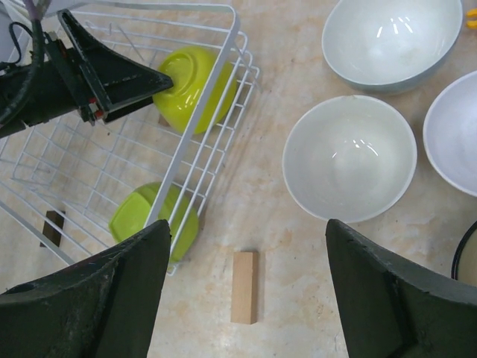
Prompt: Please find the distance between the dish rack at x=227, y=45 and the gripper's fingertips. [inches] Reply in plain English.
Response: Measured at the fingertips, my distance to the dish rack at x=227, y=45 is 8.5 inches.

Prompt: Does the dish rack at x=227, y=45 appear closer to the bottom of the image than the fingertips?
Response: No.

